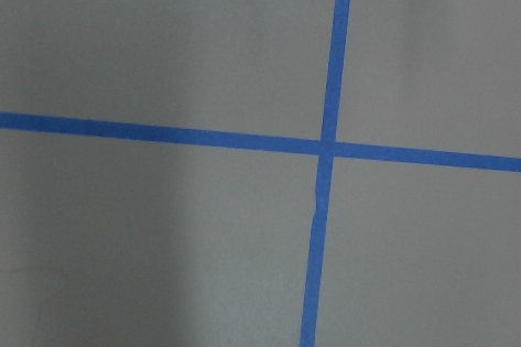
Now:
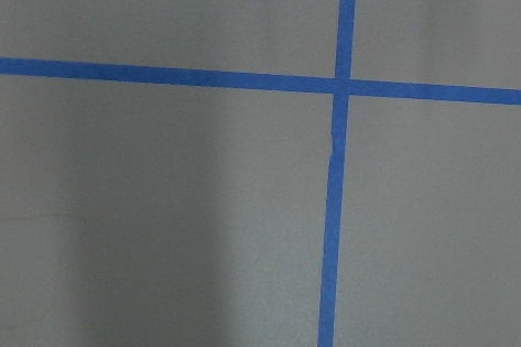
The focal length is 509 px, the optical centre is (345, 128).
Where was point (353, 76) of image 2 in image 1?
[338, 139]
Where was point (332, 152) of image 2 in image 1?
[315, 211]
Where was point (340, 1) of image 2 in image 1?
[329, 67]
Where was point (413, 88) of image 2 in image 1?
[394, 151]
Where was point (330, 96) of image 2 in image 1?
[316, 157]
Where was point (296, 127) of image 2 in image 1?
[281, 186]
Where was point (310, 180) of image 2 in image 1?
[292, 237]
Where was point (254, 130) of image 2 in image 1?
[240, 188]
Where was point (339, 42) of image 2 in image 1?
[326, 105]
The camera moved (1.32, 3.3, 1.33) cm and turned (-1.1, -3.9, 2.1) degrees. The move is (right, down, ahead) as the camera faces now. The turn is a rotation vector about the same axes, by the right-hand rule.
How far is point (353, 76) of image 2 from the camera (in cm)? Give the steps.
Match in image 1: (338, 139)
Lens distortion: small
Corrected for the turn = (338, 139) rotated by (1.1, 3.9, -2.1) degrees = (373, 129)
Shift in y = 129 − 76 = 53 px
Pixels from centre = 129 − 128 = 1 px
Depth = (focal length × move down − pixels from centre × move ahead) ÷ shift = (509 × 3.3 − 1 × 1.33) ÷ 53 = (1679.7 − 1.33) ÷ 53 = 1678.37 ÷ 53 = 31.7 cm
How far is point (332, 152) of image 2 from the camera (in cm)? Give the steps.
Match in image 1: (315, 211)
Lens distortion: small
Corrected for the turn = (315, 211) rotated by (1.1, 3.9, -2.1) degrees = (353, 201)
Shift in y = 201 − 152 = 49 px
Pixels from centre = 201 − 128 = 73 px
Depth = (focal length × move down − pixels from centre × move ahead) ÷ shift = (509 × 3.3 − 73 × 1.33) ÷ 49 = (1679.7 − 97.09) ÷ 49 = 1582.61 ÷ 49 = 32.3 cm
